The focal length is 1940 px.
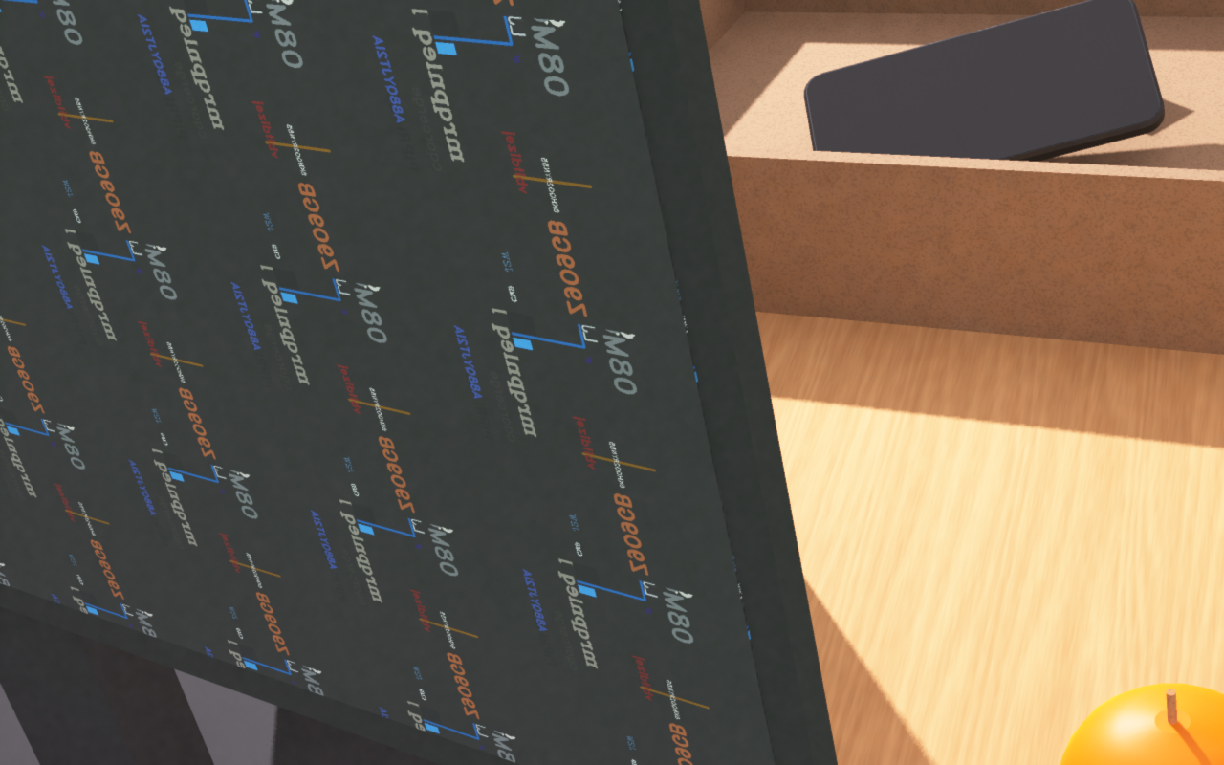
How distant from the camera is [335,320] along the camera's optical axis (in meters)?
0.385

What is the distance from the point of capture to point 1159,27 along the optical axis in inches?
38.37

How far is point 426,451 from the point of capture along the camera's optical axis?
393mm

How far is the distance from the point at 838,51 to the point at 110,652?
0.587 meters

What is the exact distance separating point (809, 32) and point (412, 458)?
0.703 m

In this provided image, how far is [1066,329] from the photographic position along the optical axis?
762 mm

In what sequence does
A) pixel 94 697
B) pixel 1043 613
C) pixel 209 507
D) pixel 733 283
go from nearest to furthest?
pixel 733 283, pixel 209 507, pixel 94 697, pixel 1043 613

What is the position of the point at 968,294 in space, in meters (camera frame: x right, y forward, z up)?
(0.142, 0.773, 0.035)

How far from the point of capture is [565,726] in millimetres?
421

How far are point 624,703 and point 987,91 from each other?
53.8 cm

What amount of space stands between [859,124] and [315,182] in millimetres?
557

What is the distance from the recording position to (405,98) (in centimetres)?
33.8

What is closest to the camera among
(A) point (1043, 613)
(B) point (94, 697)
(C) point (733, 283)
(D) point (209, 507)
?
(C) point (733, 283)

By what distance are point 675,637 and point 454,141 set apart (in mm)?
109

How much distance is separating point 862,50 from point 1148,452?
38.7 centimetres

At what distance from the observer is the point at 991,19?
1021 millimetres

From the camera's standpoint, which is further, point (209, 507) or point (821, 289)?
point (821, 289)

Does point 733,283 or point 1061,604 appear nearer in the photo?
point 733,283

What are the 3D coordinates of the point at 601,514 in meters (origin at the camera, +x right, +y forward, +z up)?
(-0.002, 0.372, -0.025)

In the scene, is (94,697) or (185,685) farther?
(185,685)

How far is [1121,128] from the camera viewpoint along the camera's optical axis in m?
0.845

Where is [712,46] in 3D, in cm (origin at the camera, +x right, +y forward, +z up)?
(5.5, 106.2, 18.4)

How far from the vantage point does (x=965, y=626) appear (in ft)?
2.092
